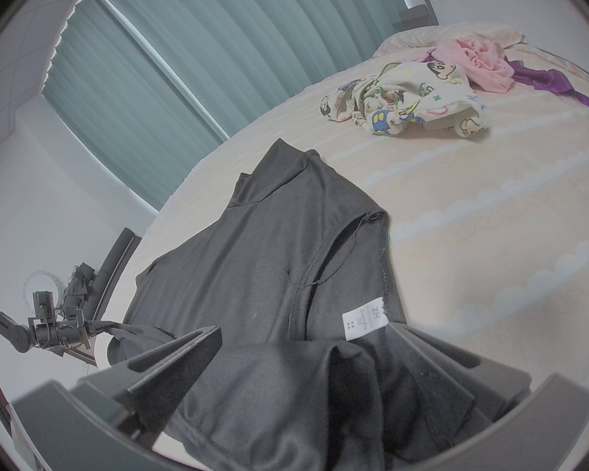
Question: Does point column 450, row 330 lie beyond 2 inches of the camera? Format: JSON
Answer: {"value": true}

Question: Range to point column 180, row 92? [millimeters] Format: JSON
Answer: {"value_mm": 1157}

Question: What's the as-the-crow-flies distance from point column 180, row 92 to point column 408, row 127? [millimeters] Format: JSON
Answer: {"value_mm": 1842}

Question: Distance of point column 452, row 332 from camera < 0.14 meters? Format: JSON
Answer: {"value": true}

